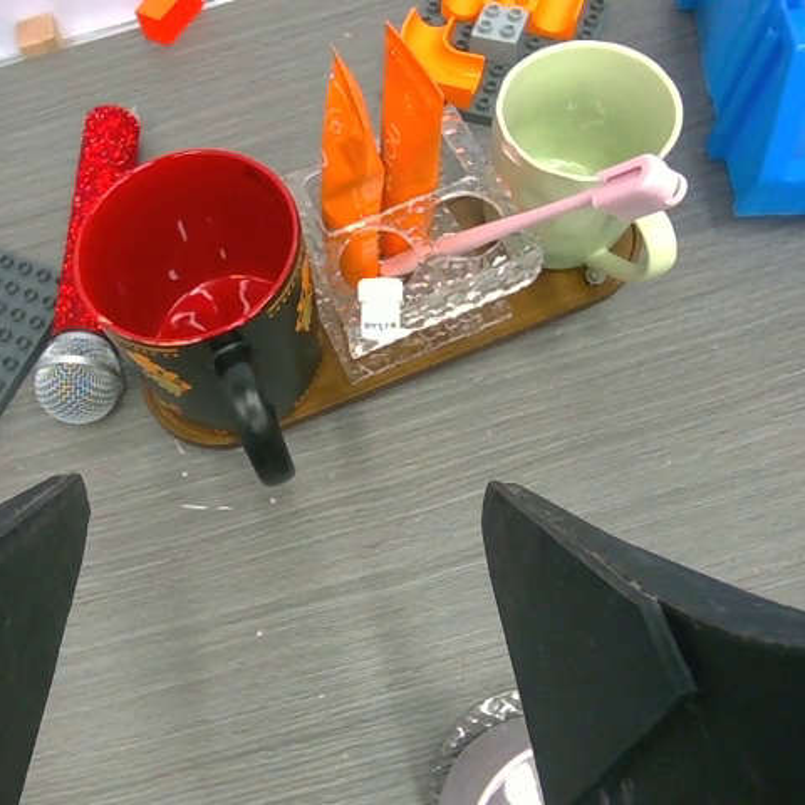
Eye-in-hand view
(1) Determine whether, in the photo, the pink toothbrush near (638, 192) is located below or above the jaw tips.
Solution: Above.
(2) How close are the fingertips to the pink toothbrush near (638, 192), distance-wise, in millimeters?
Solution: Approximately 199 mm.
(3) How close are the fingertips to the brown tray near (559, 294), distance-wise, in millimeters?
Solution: Approximately 314 mm.
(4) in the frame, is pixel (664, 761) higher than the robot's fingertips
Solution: No.
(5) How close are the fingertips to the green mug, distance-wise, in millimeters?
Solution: Approximately 345 mm.
